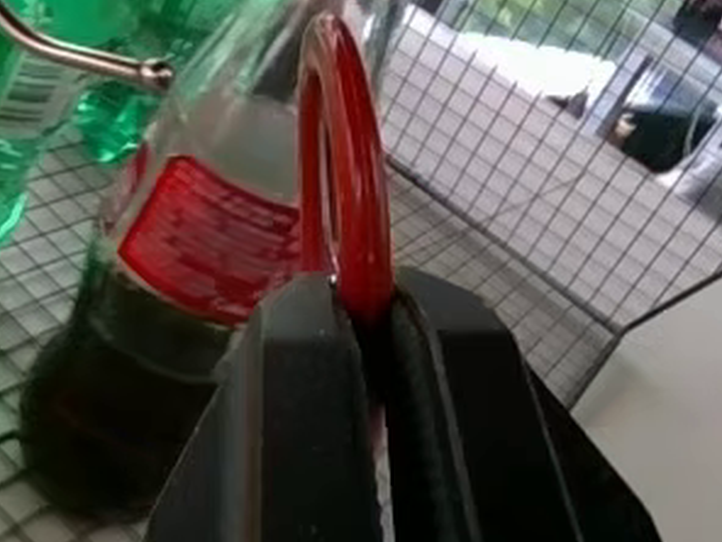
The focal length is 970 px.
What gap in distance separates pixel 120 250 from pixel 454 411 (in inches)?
6.09

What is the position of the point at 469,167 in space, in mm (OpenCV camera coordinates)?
(63, -62, 573)

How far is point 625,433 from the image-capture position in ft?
1.407

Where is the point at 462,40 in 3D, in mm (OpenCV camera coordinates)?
(79, -182, 762)

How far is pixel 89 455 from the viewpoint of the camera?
0.789 feet

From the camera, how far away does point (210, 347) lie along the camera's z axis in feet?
0.716

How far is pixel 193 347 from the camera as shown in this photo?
0.715 ft

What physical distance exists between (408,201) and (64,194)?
0.204 metres

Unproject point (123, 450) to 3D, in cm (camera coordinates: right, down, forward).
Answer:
(-5.9, 4.4, 23.7)

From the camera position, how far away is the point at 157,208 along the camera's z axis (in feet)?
0.673

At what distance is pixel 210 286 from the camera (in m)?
0.207

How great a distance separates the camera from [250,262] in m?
0.204

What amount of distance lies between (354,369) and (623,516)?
22mm

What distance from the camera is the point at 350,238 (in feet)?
0.296

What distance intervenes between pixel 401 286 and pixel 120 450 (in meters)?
0.167

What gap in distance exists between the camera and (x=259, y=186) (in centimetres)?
19.8
